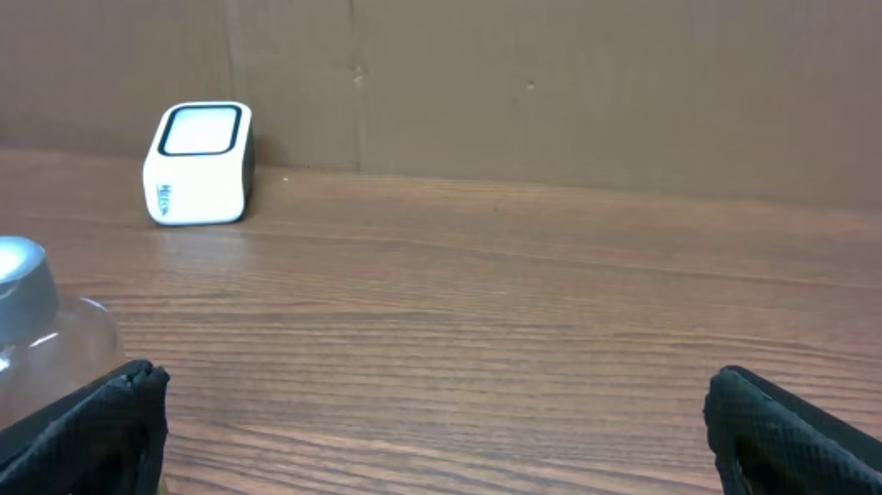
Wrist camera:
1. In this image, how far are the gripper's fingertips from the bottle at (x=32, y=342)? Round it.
About 16 cm
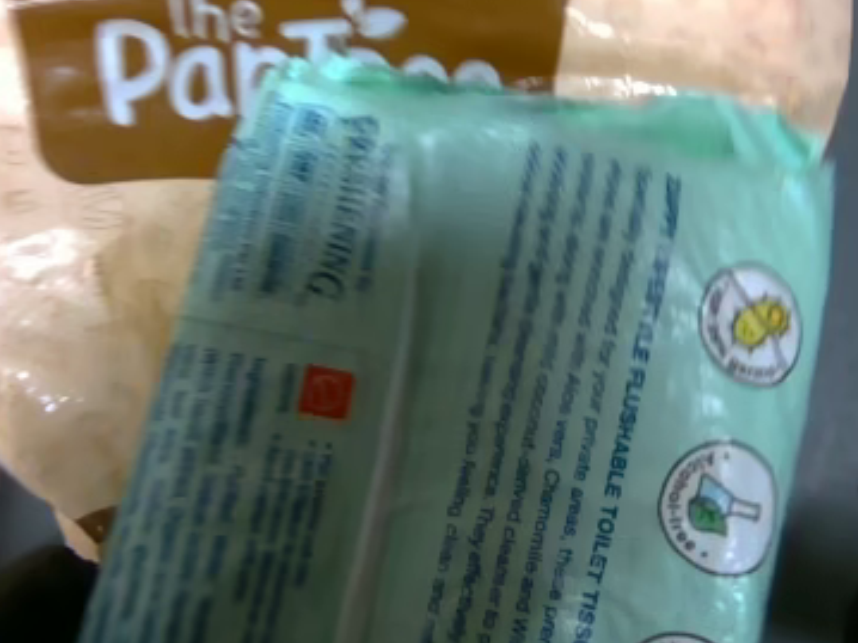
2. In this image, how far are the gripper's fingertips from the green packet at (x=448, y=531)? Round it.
About 2 cm
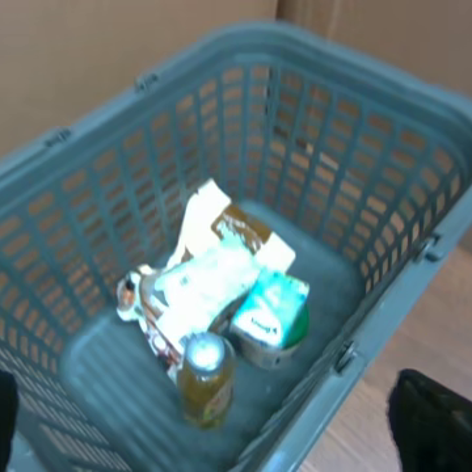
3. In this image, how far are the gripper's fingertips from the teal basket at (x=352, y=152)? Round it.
About 42 cm
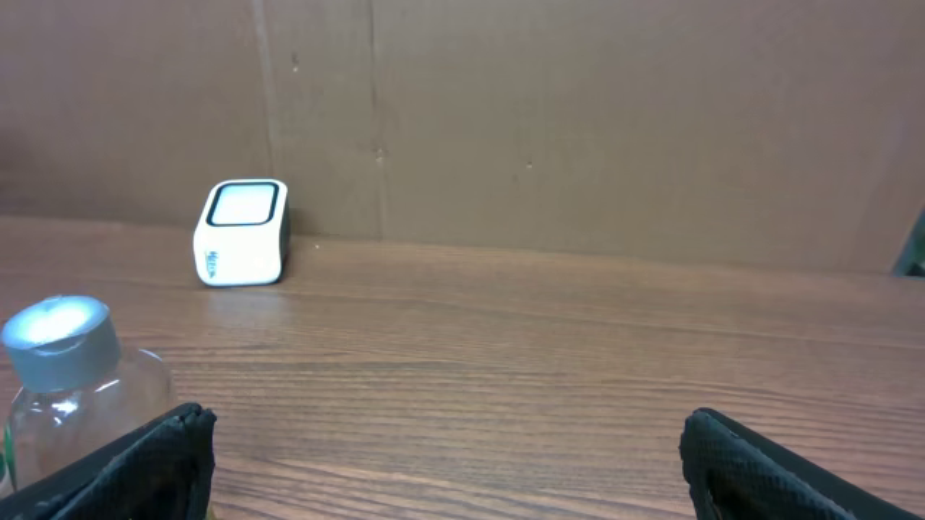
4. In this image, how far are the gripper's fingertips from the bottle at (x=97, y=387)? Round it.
About 16 cm
